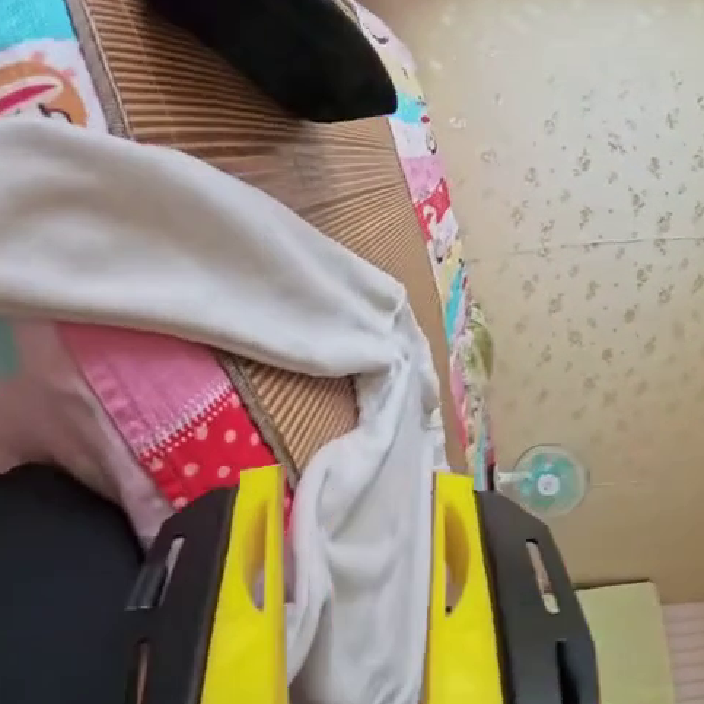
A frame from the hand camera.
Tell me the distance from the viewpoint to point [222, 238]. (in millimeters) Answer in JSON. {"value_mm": 318}
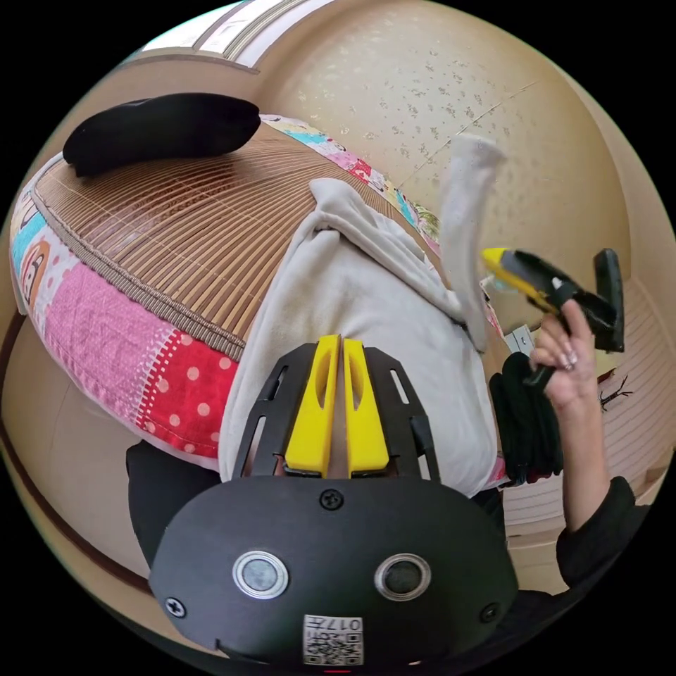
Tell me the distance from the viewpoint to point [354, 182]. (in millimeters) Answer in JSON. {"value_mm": 662}
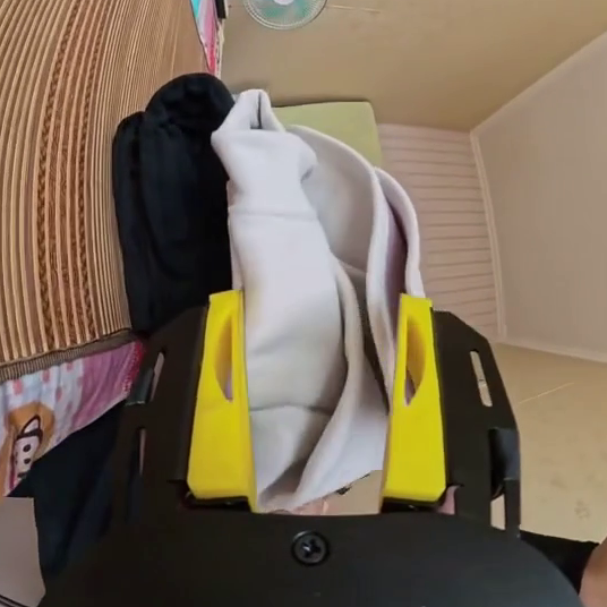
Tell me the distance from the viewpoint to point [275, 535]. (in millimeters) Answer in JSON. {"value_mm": 48}
